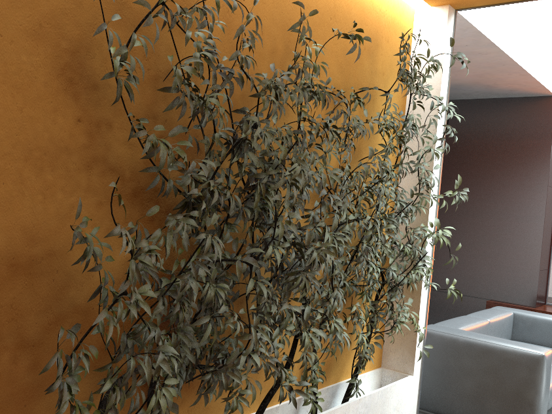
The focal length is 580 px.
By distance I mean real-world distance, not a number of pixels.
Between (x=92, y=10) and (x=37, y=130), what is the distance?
503 mm

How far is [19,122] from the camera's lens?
1.94 meters

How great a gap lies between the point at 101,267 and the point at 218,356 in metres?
0.83

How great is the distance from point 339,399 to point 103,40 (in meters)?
2.67

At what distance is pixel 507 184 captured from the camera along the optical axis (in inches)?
270

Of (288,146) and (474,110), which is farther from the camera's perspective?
(474,110)

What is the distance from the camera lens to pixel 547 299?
6978 mm

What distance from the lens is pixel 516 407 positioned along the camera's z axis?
408 cm

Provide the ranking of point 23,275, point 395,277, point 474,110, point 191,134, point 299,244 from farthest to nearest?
point 474,110 → point 395,277 → point 191,134 → point 299,244 → point 23,275

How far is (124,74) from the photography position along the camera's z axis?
89.0 inches

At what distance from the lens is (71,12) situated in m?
2.06

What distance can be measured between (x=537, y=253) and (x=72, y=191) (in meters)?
5.86

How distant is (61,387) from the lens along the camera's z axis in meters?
1.63

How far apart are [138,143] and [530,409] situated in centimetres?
331

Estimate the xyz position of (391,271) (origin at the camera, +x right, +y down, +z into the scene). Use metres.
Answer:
(0.71, 0.40, 3.61)

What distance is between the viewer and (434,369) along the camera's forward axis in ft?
14.6

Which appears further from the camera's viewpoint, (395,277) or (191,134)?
(395,277)

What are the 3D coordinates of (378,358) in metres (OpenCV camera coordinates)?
(0.74, 1.09, 4.19)

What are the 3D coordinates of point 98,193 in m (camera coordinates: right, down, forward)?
(-0.68, -0.05, 2.20)

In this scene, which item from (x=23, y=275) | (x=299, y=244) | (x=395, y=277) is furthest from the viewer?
(x=395, y=277)

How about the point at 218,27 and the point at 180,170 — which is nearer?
the point at 180,170

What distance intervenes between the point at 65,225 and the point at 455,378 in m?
3.31

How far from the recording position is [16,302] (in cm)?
197
